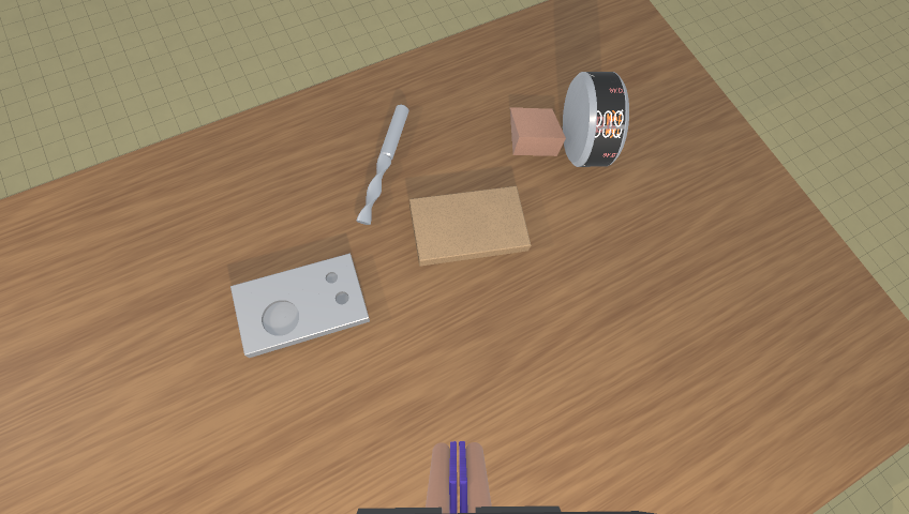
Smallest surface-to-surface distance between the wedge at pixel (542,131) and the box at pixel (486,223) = 4.2 cm
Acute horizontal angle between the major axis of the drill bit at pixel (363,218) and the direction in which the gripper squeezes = 75°
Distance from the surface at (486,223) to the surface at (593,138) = 11.7 cm
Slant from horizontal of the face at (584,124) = 89°
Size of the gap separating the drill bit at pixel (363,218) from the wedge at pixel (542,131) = 10.2 cm
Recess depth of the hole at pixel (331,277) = 0.4 cm
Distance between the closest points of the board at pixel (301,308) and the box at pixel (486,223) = 5.5 cm
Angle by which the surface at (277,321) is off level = 0°
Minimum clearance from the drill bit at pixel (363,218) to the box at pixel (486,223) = 2.8 cm
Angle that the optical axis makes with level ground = 69°
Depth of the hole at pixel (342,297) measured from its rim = 0.6 cm
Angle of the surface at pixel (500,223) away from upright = 90°
